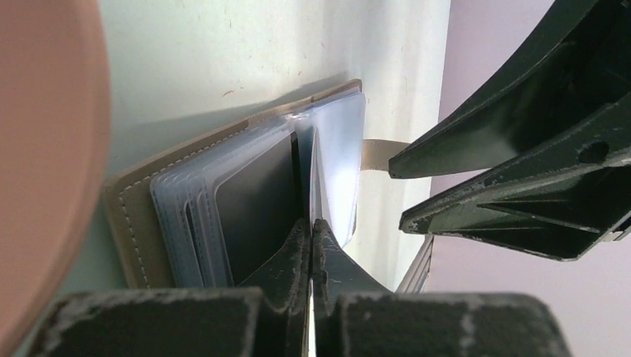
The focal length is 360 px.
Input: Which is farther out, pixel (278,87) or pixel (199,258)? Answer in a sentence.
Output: It would be pixel (278,87).
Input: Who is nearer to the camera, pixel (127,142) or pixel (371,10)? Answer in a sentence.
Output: Pixel (127,142) is the nearer one.
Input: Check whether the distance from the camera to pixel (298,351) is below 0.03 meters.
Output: no
